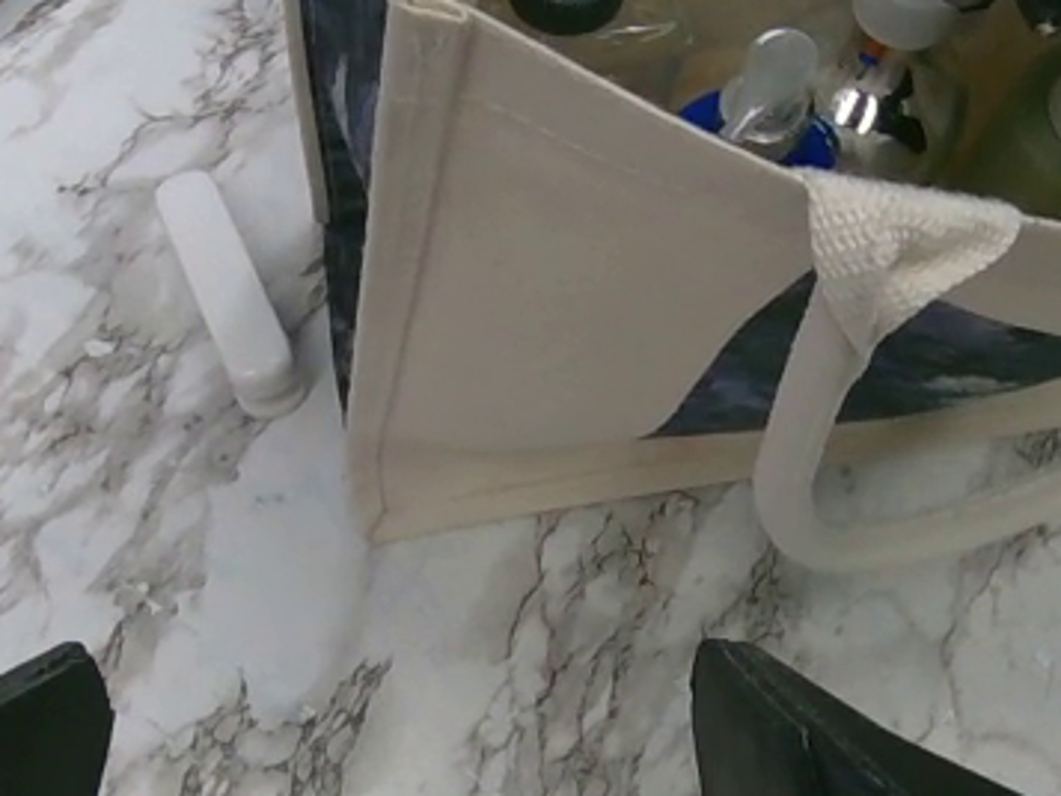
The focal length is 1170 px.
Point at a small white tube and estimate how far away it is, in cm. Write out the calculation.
Pixel: (215, 256)
Edges: (179, 173), (281, 414)
Size in pixels = sqrt((281 - 179)^2 + (414 - 173)^2) = 262 px
Physical size: about 10.9 cm
Distance from the camera = focal length * physical size / size in pixels = 1170 * 10.9 / 262 = 48.7 cm
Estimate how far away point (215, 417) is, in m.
0.490
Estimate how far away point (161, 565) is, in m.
0.470
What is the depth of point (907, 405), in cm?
31.6
